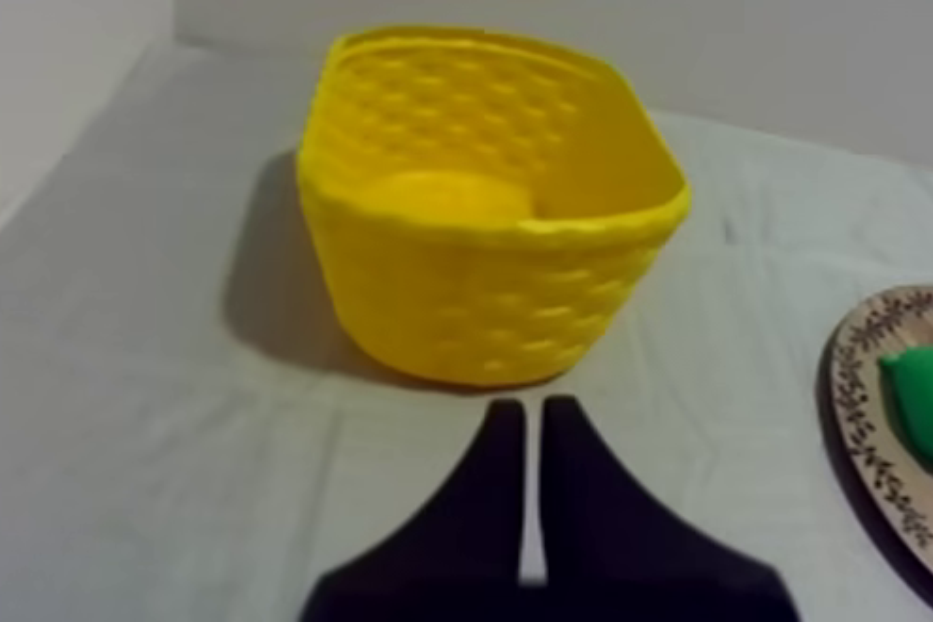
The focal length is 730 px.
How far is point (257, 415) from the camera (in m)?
0.343
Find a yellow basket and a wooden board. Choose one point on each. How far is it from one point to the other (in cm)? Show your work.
Yellow basket: pixel (494, 193), depth ≈ 52.8 cm
Wooden board: pixel (907, 317), depth ≈ 48.3 cm
Offset across the image ≈ 31.8 cm
Depth offset = 52.8 - 48.3 = 4.5 cm
Distance = sqrt(offset across the image^2 + depth offset^2) = sqrt(31.8^2 + 4.5^2) = 32.1 cm
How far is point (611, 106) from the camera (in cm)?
46.3
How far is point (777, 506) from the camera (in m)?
0.348
